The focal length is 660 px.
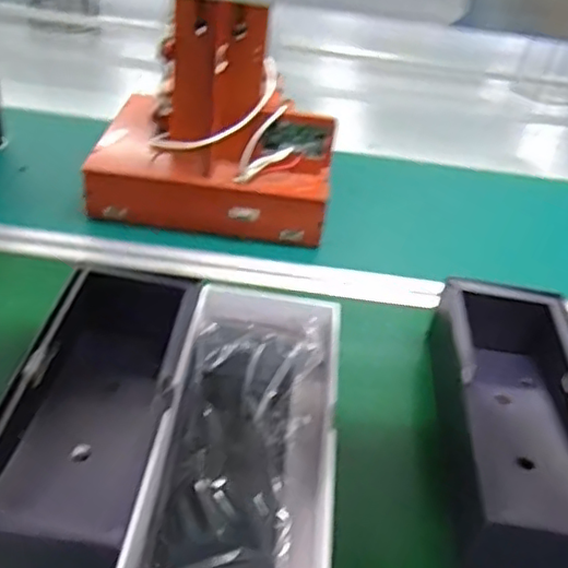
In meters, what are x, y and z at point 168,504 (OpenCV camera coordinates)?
(-0.077, 0.147, 0.441)

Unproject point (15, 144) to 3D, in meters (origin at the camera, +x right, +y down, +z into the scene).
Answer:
(-0.347, -0.180, 0.839)

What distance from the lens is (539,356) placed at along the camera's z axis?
2.031 ft

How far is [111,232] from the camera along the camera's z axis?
75.8 centimetres

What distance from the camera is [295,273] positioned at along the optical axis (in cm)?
74.8

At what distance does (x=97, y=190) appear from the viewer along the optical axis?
71.9 cm

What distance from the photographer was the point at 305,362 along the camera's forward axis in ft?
1.75

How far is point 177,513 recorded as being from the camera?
0.44 meters

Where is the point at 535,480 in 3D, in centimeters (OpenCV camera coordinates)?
(18.9, 14.7, 50.2)

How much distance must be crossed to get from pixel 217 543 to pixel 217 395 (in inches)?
4.47

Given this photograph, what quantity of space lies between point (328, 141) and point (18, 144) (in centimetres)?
41.0

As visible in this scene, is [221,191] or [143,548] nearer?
[143,548]

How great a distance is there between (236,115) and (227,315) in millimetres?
247

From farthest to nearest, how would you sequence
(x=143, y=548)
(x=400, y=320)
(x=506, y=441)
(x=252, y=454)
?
1. (x=400, y=320)
2. (x=506, y=441)
3. (x=252, y=454)
4. (x=143, y=548)

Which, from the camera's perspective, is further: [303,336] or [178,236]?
[178,236]

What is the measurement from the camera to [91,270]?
1.849 ft

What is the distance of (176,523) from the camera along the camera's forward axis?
1.436 feet

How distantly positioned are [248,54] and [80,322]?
328mm

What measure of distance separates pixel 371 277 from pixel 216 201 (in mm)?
196

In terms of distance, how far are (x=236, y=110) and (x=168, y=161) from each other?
11.1 cm

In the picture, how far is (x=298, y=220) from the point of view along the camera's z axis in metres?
0.73

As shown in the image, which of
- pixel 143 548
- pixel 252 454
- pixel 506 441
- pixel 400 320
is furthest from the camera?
pixel 400 320

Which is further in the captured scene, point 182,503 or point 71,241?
point 71,241
